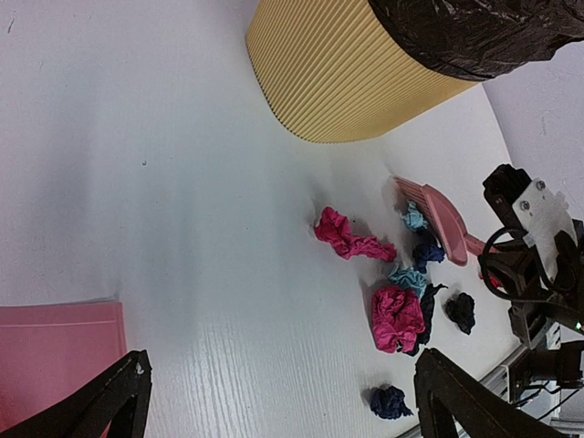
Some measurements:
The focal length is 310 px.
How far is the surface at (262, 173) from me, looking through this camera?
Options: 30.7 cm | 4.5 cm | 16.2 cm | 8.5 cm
30.7 cm
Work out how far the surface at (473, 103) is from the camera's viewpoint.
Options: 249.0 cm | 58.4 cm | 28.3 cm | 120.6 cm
58.4 cm
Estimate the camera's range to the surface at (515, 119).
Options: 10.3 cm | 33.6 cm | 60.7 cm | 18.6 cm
60.7 cm
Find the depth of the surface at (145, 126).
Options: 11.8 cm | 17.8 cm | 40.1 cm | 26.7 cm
26.7 cm
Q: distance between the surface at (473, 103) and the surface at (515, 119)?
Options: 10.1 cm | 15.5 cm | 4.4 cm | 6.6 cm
15.5 cm
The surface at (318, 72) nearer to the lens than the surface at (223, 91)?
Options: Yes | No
Yes
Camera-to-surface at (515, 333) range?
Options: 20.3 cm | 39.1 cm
20.3 cm
